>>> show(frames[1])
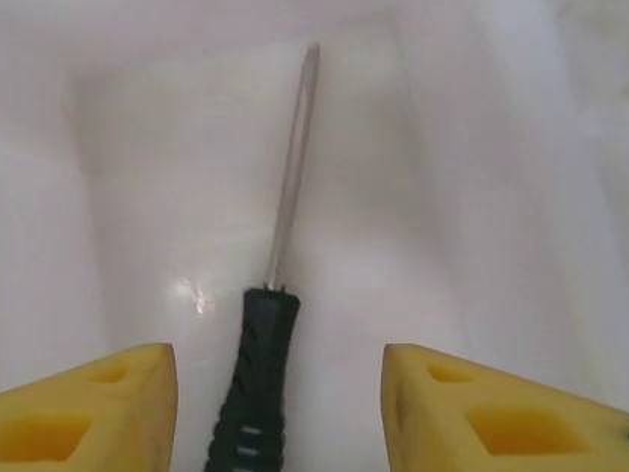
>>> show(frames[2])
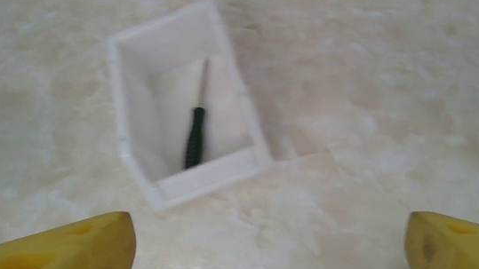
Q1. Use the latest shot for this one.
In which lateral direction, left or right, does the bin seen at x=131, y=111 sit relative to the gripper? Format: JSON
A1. {"result": "left"}

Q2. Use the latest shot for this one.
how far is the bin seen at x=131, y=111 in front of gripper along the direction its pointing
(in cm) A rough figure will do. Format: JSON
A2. {"result_cm": 23}

